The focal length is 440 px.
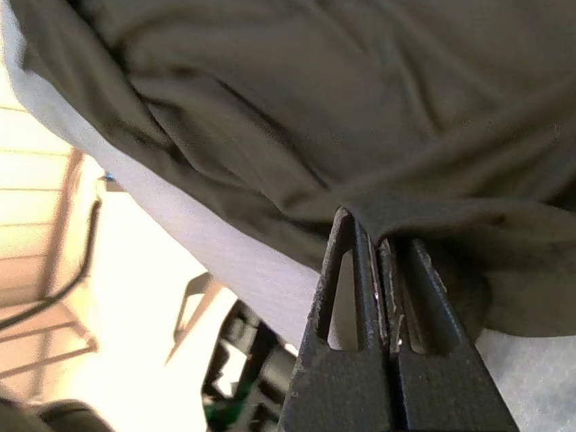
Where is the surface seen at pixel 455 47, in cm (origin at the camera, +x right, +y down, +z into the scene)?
(8.5, -8.6, 21.4)

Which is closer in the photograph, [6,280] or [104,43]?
[104,43]

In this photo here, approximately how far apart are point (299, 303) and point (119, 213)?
125.5cm

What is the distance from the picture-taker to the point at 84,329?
1591mm

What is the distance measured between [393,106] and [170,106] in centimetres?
18.3

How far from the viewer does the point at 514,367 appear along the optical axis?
212 millimetres

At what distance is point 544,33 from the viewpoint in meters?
0.188

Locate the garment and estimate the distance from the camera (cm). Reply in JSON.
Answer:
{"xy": [407, 72], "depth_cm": 22.9}

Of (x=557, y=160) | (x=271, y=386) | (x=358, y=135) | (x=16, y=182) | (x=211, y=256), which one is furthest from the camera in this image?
(x=16, y=182)

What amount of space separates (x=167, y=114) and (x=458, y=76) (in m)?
0.215

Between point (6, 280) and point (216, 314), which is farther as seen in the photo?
point (6, 280)

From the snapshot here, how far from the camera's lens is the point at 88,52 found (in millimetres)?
372

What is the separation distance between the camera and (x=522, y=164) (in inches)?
7.55

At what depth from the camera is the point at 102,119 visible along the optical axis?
1.194 ft

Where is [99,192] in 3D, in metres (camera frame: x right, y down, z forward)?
(-0.615, -0.075, 1.502)

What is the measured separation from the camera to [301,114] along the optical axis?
271mm

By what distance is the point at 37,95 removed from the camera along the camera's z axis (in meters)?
0.463

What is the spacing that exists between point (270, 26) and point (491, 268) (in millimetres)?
198
